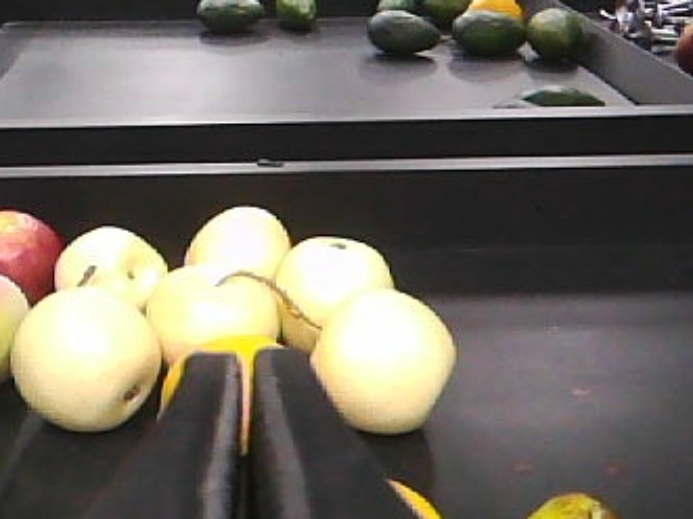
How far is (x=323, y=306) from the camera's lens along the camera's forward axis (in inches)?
25.49

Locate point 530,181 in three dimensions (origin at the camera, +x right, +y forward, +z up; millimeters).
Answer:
(143, 828, 62)

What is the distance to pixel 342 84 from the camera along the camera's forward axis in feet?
4.073

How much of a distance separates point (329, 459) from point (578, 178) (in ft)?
2.504

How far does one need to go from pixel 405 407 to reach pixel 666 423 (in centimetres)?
16.0

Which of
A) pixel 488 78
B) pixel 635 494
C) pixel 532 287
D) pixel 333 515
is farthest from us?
pixel 488 78

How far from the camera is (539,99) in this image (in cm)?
104.8

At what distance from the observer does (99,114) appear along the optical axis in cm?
113.1

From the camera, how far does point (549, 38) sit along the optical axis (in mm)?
1317

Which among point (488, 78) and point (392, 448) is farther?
point (488, 78)

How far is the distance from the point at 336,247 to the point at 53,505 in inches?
9.51

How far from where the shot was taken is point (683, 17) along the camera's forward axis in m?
1.446

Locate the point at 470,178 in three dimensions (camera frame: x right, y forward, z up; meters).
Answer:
(0.096, 0.823, 0.063)

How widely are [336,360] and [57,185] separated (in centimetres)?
32.0

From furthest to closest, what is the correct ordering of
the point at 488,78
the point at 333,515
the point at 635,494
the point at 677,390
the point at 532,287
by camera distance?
the point at 488,78 > the point at 532,287 > the point at 677,390 > the point at 635,494 > the point at 333,515

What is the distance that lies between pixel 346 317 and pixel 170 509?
523 mm

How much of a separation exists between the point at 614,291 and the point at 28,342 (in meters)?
0.426

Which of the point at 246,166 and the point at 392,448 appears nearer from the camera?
the point at 392,448

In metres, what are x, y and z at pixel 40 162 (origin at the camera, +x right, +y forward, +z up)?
(-0.271, 0.893, 0.085)

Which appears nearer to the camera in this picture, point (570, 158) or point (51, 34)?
point (570, 158)

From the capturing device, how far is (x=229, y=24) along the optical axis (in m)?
1.454

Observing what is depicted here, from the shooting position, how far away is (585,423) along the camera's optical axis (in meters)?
0.633

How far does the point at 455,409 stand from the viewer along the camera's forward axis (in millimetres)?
642
